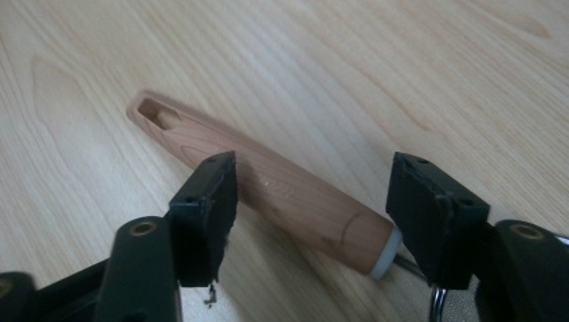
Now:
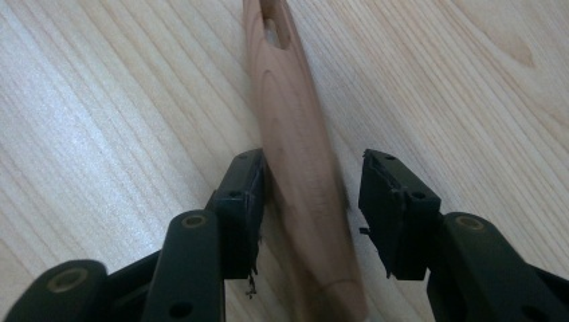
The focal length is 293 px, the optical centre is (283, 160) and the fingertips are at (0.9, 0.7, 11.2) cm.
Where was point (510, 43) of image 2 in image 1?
[524, 22]
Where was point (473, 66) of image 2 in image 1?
[494, 41]
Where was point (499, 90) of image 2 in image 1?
[523, 57]
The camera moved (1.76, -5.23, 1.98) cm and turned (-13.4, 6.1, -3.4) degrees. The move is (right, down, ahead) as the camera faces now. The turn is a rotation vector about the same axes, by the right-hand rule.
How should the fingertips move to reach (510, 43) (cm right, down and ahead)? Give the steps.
In image 1: (524, 22)
Lens distortion: small
Without the rotation = (524, 22) rotated by (13.4, -6.1, 3.4) degrees = (514, -41)
Disparity in y = -41 − 43 = -84 px
Pixels from centre = -41 − 160 = -201 px
Depth = (focal length × move down − pixels from centre × move ahead) / disparity = (293 × (-5.23) − (-201) × 1.98) / (-84) = (-1532.39 − (-397.98)) / (-84) = -1134.41 / (-84) = 13.5 cm
Right of the camera ≈ 10.6 cm
Down from the camera ≈ -5.5 cm
From the fingertips = (right, down, depth) − fingertips = (10.6, -5.5, 13.5) − (0.9, 0.7, 11.2) = (9.7, -6.2, 2.3) cm
Between the fingers? no
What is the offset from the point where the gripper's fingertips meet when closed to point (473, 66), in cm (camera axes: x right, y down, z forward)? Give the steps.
In image 1: (494, 41)
Lens distortion: small
Without the rotation = (494, 41) rotated by (13.4, -6.1, 3.4) degrees = (481, -23)
Disparity in y = -23 − 66 = -89 px
Pixels from centre = -23 − 160 = -183 px
Depth = (focal length × move down − pixels from centre × move ahead) / disparity = (293 × (-5.23) − (-183) × 1.98) / (-89) = (-1532.39 − (-362.34)) / (-89) = -1170.05 / (-89) = 13.1 cm
Right of the camera = (x − centre x) × depth / focal length = (473 − 283) × 13.1 / 293 = 8.5 cm
Down from the camera = (y − centre y) × depth / focal length = (66 − 160) × 13.1 / 293 = -4.2 cm
From the fingertips = (right, down, depth) − fingertips = (8.5, -4.2, 13.1) − (0.9, 0.7, 11.2) = (7.6, -4.9, 1.9) cm
Between the fingers? no
